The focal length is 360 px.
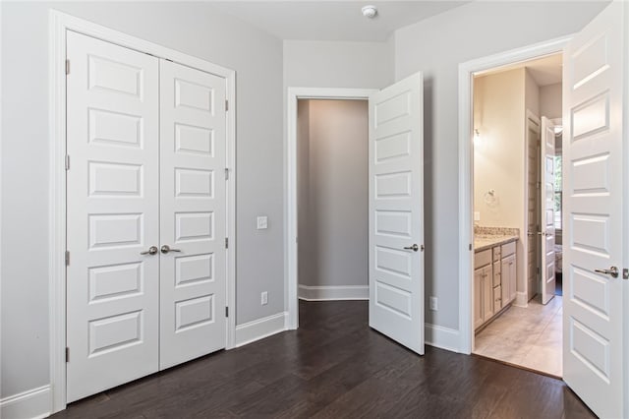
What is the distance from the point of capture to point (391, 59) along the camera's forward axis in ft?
11.5

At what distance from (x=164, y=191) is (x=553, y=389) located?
3.06m

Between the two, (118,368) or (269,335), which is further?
(269,335)

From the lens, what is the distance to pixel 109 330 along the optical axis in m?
2.41

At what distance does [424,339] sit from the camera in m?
3.02

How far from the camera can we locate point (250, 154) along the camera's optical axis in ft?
10.8

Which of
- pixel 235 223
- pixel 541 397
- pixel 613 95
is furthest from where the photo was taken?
pixel 235 223

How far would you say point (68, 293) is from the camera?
223 cm

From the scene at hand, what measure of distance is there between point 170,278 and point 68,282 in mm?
668

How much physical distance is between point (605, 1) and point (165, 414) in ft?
12.5

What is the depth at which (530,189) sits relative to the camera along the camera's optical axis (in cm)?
464

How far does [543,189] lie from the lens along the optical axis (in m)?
4.53

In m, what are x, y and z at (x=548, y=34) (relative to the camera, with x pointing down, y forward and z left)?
(-1.24, 2.54, -1.67)

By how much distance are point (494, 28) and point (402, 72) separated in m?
0.83

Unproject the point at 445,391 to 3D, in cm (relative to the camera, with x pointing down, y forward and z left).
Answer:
(121, 237, -87)

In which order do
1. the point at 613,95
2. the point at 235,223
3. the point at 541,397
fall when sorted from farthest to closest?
the point at 235,223 > the point at 541,397 > the point at 613,95

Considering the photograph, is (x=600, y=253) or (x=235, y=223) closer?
(x=600, y=253)

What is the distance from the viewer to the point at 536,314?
4062mm

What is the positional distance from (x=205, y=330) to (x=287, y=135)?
1.95m

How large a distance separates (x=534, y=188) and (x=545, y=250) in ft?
2.74

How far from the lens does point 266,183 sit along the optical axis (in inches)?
135

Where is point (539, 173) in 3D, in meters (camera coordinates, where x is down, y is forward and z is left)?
(-0.49, 4.86, -3.06)

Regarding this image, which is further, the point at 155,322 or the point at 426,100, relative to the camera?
the point at 426,100
